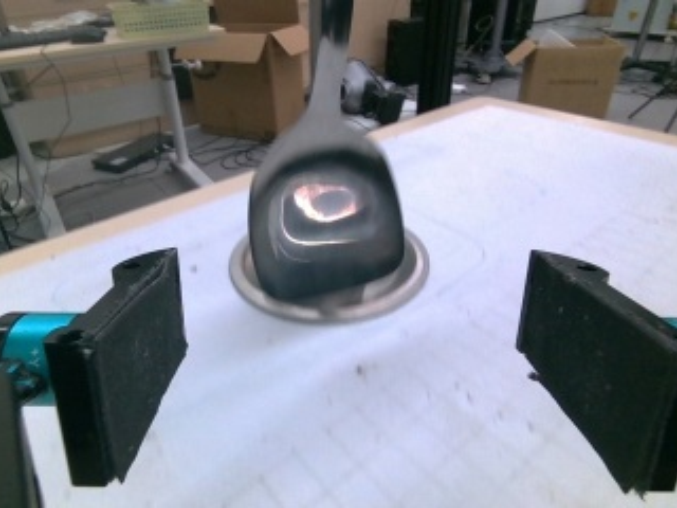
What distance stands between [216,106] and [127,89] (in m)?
0.657

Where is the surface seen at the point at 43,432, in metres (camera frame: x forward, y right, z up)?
(0.221, -0.150, -0.091)

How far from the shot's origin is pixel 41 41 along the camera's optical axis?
50.71 inches

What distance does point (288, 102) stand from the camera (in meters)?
2.257

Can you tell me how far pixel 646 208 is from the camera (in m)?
0.415

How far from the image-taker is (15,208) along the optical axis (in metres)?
1.735

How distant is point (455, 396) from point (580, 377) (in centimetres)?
16.7

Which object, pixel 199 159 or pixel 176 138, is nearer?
pixel 176 138

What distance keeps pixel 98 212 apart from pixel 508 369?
183.0cm

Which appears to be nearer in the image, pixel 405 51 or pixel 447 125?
pixel 447 125

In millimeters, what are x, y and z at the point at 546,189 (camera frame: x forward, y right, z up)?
(448, 196, 61)

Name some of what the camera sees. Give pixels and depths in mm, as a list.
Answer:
- spatula blade (324, 216): 255 mm

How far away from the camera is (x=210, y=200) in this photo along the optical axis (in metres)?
0.433

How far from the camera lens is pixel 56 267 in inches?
13.45

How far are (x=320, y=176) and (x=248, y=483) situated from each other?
0.155 meters

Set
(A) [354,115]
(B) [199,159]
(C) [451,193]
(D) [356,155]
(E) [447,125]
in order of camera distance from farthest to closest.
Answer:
(A) [354,115], (B) [199,159], (E) [447,125], (C) [451,193], (D) [356,155]

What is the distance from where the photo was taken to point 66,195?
73.90 inches

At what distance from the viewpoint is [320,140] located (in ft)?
0.805
